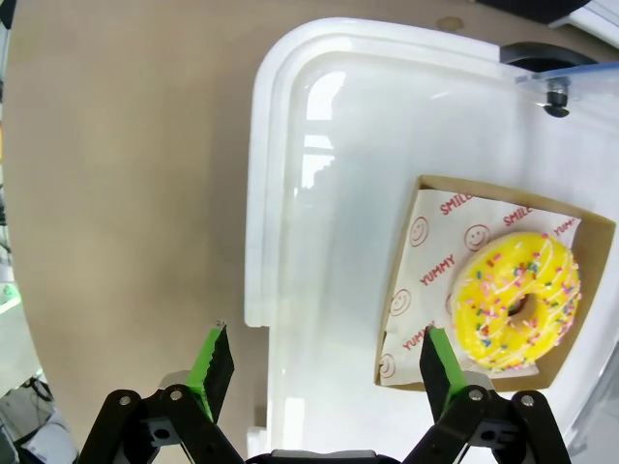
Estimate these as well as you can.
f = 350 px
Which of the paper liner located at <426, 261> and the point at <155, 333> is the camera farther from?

the point at <155, 333>

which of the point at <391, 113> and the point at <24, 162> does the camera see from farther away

the point at <24, 162>

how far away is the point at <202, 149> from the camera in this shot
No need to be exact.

roughly 210 millimetres

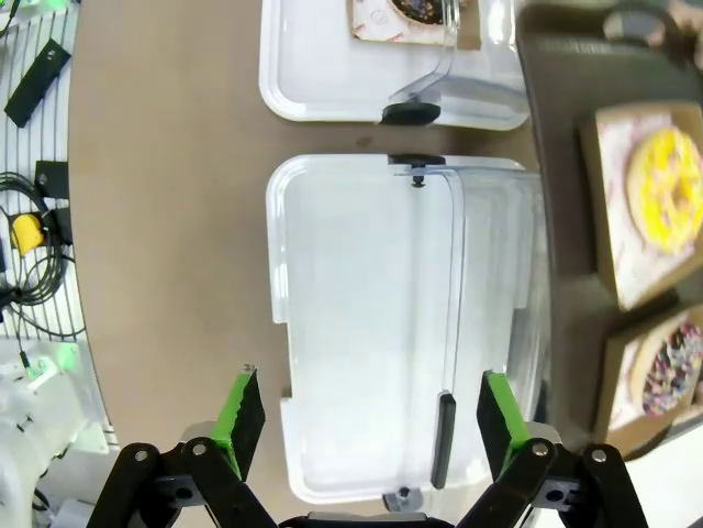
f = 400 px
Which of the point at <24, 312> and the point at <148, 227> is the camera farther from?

the point at <24, 312>

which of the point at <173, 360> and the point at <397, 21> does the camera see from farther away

the point at <173, 360>

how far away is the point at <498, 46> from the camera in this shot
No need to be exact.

roughly 390 millimetres

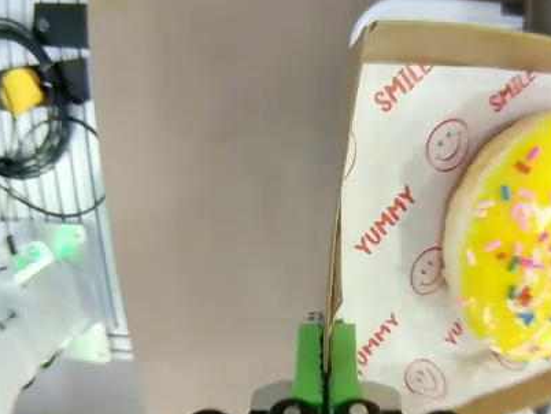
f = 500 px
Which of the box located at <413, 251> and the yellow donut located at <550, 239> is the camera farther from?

the box

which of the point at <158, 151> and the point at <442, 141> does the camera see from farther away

the point at <158, 151>

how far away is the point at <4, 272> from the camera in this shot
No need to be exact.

roughly 658 millimetres

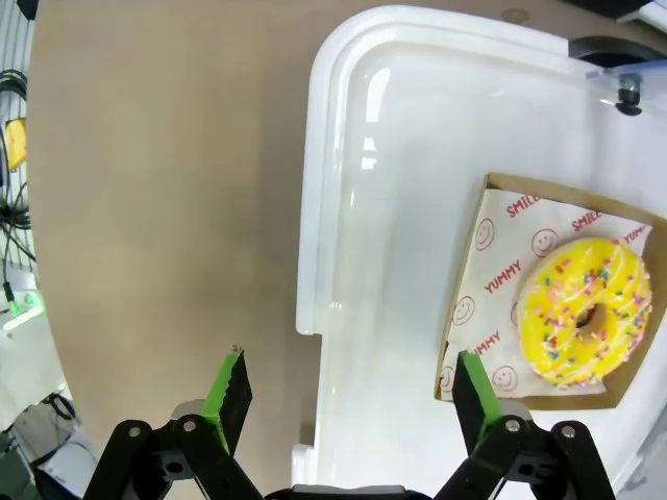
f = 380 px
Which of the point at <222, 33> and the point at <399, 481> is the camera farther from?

the point at <399, 481>

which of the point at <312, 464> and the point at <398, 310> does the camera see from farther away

the point at <312, 464>

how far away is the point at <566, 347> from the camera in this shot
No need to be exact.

roughly 183 millimetres

